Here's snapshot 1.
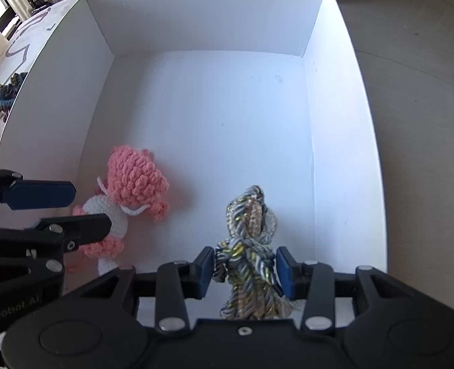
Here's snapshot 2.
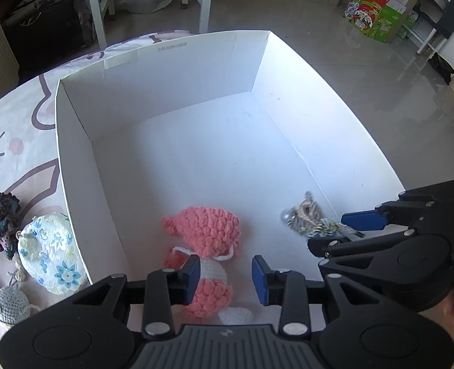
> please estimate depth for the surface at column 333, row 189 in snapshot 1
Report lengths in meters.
0.180
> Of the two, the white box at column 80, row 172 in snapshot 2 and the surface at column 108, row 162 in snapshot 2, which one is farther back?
surface at column 108, row 162 in snapshot 2
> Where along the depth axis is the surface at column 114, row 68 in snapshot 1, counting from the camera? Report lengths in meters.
0.286
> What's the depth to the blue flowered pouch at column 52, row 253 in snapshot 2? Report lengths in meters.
0.187
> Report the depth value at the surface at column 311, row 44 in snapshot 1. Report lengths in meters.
0.240
